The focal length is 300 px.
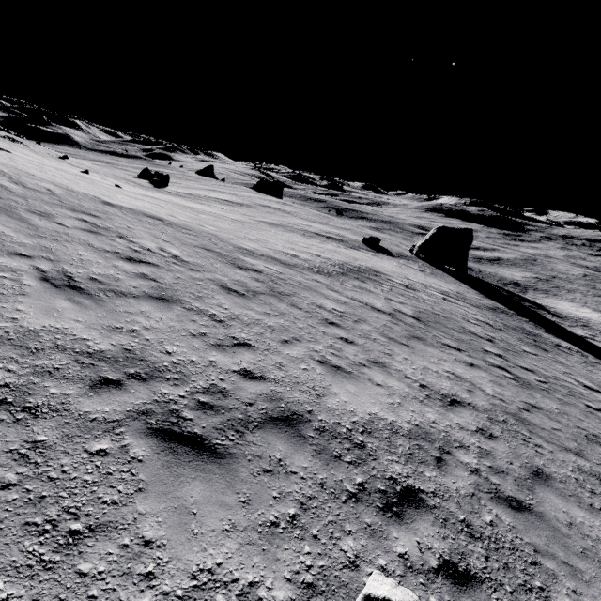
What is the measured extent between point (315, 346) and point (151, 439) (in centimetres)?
494

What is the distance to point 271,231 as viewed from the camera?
91.1 ft

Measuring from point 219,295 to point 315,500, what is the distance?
19.5ft

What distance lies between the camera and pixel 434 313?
55.1 feet

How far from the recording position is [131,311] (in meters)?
6.18

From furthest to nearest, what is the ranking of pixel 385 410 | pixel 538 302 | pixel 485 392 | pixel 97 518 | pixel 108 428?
1. pixel 538 302
2. pixel 485 392
3. pixel 385 410
4. pixel 108 428
5. pixel 97 518

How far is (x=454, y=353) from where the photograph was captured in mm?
11867

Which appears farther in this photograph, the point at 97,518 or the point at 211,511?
the point at 211,511

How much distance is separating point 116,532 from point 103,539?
0.11m

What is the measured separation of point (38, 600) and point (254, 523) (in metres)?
1.92

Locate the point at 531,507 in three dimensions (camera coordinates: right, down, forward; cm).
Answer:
(428, 385, 558)

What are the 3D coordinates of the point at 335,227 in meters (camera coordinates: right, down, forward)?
(5.88, -12.15, 50.16)

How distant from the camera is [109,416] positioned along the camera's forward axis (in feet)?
12.8

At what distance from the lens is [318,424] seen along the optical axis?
5.39 m

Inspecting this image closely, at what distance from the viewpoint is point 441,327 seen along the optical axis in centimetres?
1465

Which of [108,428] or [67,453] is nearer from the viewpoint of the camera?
[67,453]

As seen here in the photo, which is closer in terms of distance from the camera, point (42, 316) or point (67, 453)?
point (67, 453)

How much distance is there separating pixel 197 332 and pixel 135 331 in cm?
121

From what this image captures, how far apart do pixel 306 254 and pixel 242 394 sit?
16297mm

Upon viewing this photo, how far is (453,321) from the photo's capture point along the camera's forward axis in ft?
54.3

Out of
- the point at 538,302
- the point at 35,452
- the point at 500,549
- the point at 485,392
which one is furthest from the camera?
the point at 538,302

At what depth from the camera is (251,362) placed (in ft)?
20.6

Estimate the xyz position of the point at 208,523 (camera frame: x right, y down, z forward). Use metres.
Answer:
(-1.01, 2.44, 3.29)
